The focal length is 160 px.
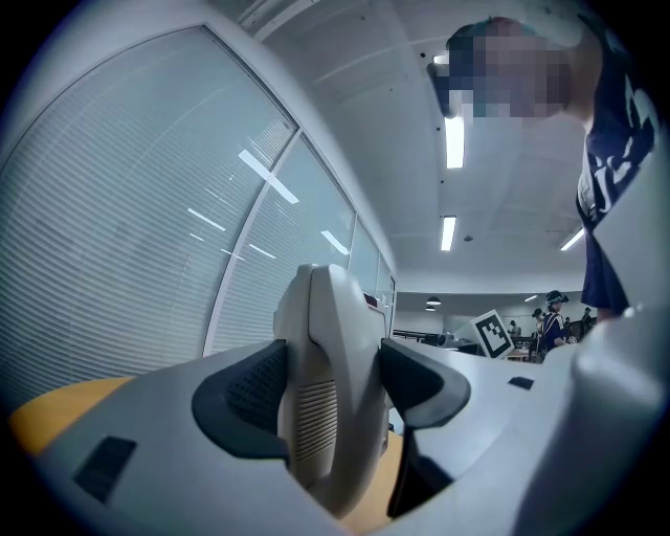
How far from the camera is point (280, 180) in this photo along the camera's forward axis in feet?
2.788

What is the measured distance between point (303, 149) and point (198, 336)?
130.4cm

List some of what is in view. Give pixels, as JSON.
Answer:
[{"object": "telephone", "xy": [335, 387]}]

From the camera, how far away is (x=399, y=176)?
7.659 ft

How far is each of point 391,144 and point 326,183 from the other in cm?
152.1

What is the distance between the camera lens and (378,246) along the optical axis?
8.555 feet

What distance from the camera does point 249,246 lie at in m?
0.715

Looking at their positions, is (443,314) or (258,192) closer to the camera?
(258,192)

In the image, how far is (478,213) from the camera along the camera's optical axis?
8.754ft

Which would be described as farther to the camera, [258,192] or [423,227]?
[423,227]

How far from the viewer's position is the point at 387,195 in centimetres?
271.1

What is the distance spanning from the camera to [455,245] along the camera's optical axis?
3.529 meters

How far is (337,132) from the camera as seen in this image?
1.414 meters

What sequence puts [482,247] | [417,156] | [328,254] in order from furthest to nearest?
[482,247], [417,156], [328,254]

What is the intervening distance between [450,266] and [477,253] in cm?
83.9

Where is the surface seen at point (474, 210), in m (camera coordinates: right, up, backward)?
(3.047, 1.209, -2.674)

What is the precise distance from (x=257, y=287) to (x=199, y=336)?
1.150 ft

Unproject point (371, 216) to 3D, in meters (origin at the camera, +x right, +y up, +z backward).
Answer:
(0.551, 0.763, -2.304)
